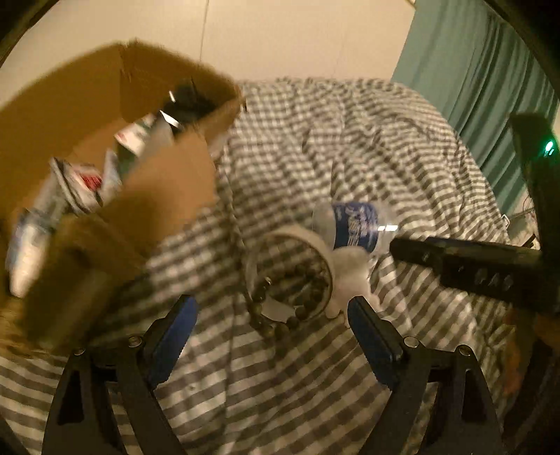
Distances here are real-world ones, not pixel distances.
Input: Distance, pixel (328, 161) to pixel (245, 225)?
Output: Close to 0.187 metres.
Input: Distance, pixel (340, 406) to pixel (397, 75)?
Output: Close to 1.183 metres.
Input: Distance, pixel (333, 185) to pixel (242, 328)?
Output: Close to 0.239 metres.
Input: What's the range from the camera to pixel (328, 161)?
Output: Estimated at 0.331 metres.
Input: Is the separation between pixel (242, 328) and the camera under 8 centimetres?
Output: No
